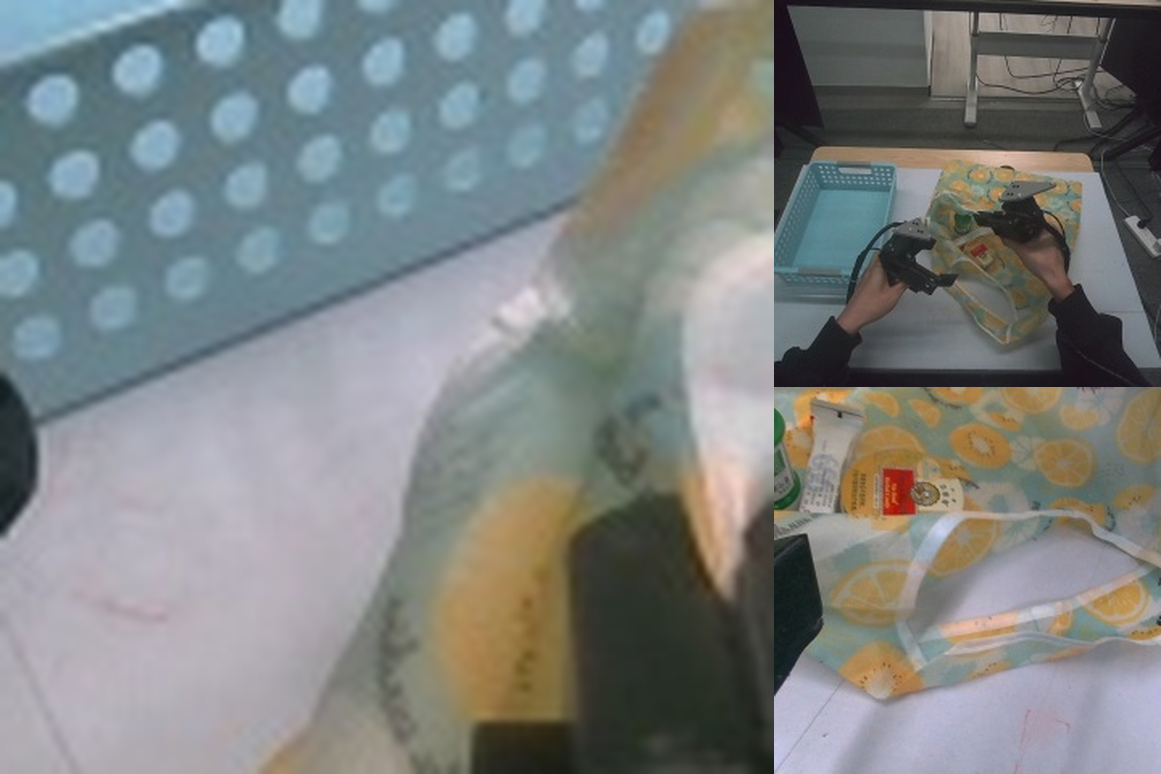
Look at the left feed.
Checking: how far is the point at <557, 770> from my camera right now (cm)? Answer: 8.5 cm
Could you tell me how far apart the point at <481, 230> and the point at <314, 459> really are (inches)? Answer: 2.6 in
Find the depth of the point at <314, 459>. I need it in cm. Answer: 31.3 cm
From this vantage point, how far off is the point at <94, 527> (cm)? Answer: 30.7 cm
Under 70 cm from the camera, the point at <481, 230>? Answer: Yes
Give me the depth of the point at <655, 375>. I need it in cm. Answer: 12.6 cm
